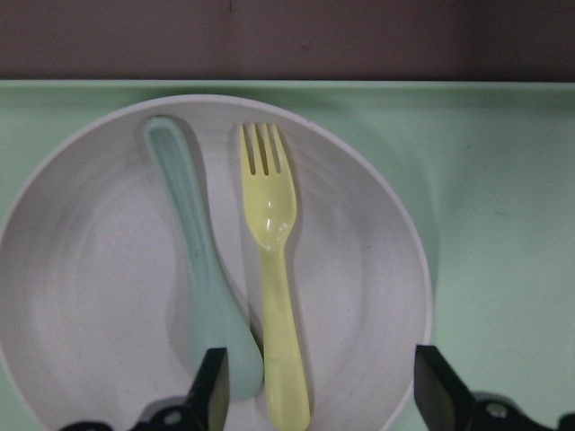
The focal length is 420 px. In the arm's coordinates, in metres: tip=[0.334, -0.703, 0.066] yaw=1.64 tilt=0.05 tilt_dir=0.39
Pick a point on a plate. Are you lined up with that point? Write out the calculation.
Plate: pixel (94, 292)
Going straight down, the gripper lands at: (311, 313)
Gap right in the image ~ -0.108 m
Gap up in the image ~ 0.016 m
Image right, in the arm's axes = (cos(yaw), sin(yaw)) = (cos(1.64), sin(1.64)) = (-0.069, 0.998)
Image up, in the arm's axes = (-sin(yaw), cos(yaw)) = (-0.998, -0.069)
Move = gap right * image right + gap up * image up = -0.108 * (-0.069, 0.998) + 0.016 * (-0.998, -0.069) = (-0.009, -0.109) m
New position = tip + move = (0.334, -0.703) + (-0.009, -0.109) = (0.325, -0.812) m
Distance to move = sqrt((-0.009)**2 + (-0.109)**2) = 0.109 m
Lined up (within 0.02 m)? 0.109 >= 0.02, so no
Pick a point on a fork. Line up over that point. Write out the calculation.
Fork: pixel (270, 206)
Going straight down, the gripper lands at: (311, 313)
Gap right in the image ~ -0.019 m
Gap up in the image ~ 0.058 m
Image right, in the arm's axes = (cos(yaw), sin(yaw)) = (cos(1.64), sin(1.64)) = (-0.069, 0.998)
Image up, in the arm's axes = (-sin(yaw), cos(yaw)) = (-0.998, -0.069)
Move = gap right * image right + gap up * image up = -0.019 * (-0.069, 0.998) + 0.058 * (-0.998, -0.069) = (-0.057, -0.023) m
New position = tip + move = (0.334, -0.703) + (-0.057, -0.023) = (0.277, -0.726) m
Distance to move = sqrt((-0.057)**2 + (-0.023)**2) = 0.061 m
Lined up already (within 0.02 m)? 0.061 >= 0.02, so no
